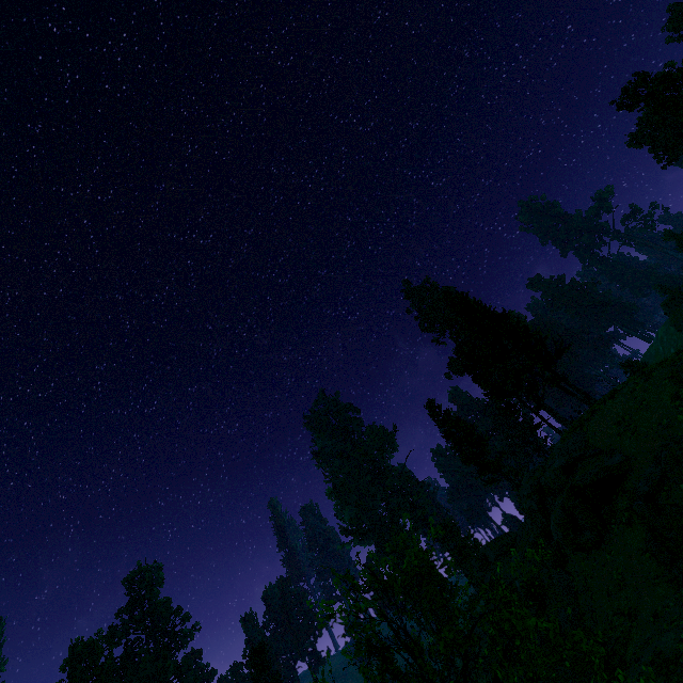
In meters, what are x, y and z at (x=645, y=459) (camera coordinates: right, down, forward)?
(15.85, 6.16, 17.83)

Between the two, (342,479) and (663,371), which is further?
(342,479)

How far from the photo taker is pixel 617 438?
19828mm

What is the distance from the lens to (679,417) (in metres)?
17.1

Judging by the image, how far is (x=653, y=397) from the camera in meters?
19.0

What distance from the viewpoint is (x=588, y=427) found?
2289cm

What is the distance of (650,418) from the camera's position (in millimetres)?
18438

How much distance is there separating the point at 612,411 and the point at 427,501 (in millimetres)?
53060

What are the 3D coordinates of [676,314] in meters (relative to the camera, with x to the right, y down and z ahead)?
(54.16, -4.41, 55.28)

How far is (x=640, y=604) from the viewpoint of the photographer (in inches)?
654

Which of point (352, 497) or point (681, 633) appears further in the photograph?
point (352, 497)

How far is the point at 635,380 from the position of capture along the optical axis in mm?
21141

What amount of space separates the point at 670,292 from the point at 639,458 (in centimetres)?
6693

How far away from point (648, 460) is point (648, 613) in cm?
694

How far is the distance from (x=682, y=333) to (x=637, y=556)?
56710mm

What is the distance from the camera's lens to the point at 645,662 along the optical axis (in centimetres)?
1487

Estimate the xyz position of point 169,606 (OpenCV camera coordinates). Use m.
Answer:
(-38.51, 59.26, 76.31)

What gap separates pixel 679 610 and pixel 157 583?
97148 millimetres

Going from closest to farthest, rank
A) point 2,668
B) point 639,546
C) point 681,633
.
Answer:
point 681,633 → point 639,546 → point 2,668

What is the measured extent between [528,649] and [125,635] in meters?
81.2

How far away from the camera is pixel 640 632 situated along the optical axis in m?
16.1

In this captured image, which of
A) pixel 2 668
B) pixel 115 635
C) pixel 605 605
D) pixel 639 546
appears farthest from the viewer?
pixel 2 668

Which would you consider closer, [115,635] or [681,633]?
[681,633]
